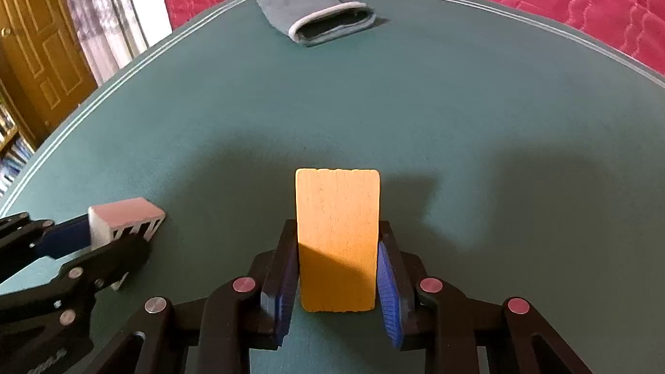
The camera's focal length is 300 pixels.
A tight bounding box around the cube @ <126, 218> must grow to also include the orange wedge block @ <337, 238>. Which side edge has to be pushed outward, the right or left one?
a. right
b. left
a.
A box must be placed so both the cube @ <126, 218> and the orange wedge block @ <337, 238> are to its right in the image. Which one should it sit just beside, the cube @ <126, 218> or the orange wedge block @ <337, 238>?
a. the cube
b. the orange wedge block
a.
